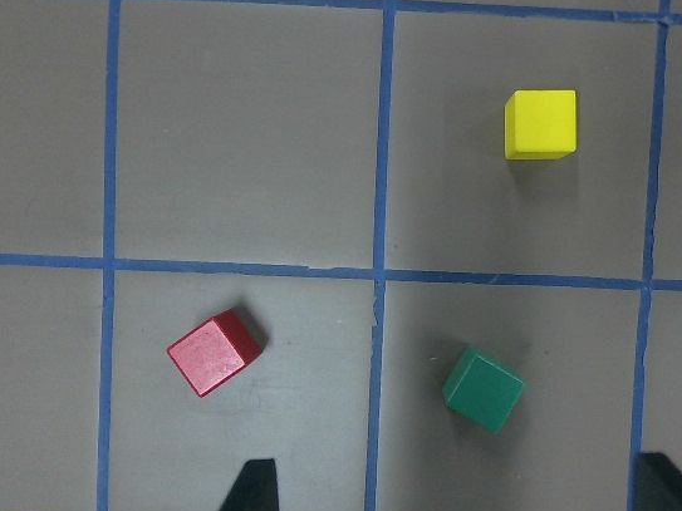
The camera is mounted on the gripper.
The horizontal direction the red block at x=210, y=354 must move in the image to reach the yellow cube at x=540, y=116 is right.
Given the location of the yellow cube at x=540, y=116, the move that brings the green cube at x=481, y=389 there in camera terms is 1.8 inches to the right, 8.7 inches up and 0.2 inches back.
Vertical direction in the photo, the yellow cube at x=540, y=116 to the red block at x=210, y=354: down.
